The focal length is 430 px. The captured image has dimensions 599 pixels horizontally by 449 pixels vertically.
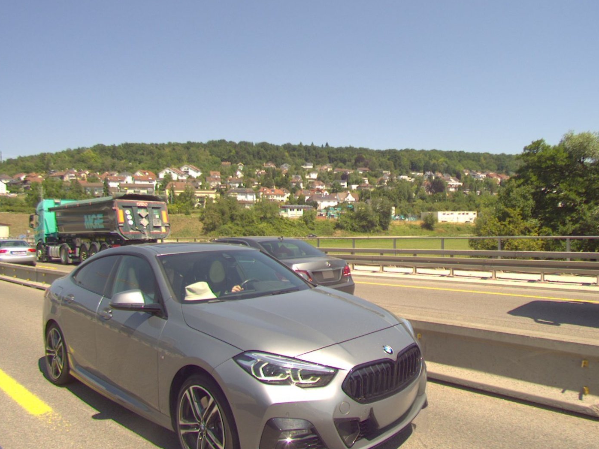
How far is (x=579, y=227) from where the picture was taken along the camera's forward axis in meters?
42.0

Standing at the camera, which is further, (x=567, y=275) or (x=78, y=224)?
(x=78, y=224)

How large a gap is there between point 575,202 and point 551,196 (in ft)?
7.84

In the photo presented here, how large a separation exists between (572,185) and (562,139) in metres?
7.13

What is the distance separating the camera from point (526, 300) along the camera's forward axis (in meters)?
8.92

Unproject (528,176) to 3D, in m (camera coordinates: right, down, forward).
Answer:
(25.17, -5.16, 45.67)

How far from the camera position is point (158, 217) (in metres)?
20.2

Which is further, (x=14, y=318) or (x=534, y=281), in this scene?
(x=534, y=281)

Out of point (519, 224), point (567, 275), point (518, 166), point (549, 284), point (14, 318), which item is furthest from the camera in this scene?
point (518, 166)

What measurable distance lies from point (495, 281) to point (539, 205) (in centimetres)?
4089

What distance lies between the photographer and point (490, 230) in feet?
154

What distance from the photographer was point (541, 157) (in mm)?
45035

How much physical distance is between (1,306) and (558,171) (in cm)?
5238

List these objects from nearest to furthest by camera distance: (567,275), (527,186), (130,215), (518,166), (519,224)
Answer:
(567,275)
(130,215)
(519,224)
(527,186)
(518,166)

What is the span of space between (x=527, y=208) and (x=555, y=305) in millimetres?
39590

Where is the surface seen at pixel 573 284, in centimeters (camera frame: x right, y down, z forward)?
(710, 151, 1068)

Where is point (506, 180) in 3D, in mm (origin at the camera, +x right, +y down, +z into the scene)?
(24683, -5087, 49548)

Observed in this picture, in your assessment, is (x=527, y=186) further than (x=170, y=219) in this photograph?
Yes

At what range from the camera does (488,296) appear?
9609mm

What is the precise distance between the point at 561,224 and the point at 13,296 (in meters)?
46.9

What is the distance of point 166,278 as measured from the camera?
570 cm

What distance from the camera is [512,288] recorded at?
10.9 meters

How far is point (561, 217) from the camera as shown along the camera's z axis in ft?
143
